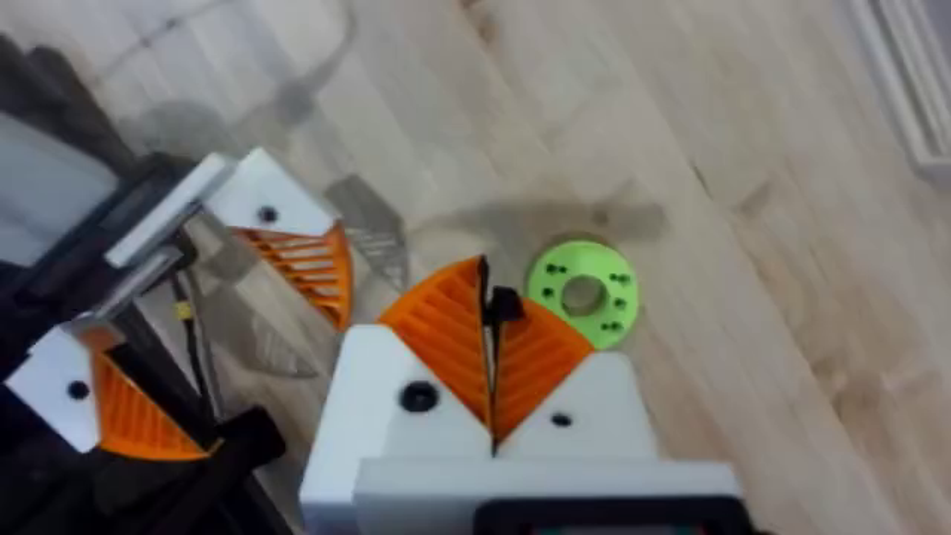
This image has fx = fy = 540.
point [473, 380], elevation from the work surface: 32.1 centimetres
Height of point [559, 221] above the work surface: 0.0 centimetres
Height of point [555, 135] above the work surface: 0.0 centimetres
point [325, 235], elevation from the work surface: 16.4 centimetres
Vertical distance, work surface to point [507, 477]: 35.5 centimetres
